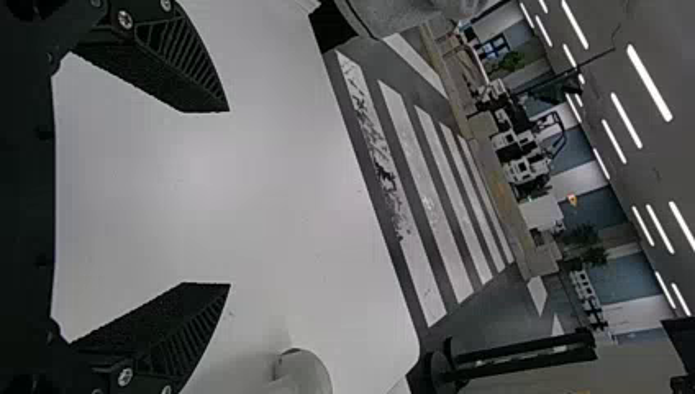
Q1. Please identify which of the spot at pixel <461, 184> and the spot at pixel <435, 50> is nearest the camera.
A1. the spot at pixel <461, 184>

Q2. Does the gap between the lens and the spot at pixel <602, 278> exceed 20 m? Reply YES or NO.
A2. NO

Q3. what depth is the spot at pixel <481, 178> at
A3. 6.21 m

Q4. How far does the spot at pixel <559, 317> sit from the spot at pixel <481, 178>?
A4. 4.09 m

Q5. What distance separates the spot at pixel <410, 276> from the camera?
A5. 2.48 m

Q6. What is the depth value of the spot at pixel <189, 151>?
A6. 0.39 m

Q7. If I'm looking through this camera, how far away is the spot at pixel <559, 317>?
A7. 7.77 m

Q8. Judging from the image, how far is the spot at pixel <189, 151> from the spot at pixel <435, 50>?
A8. 7.09 m

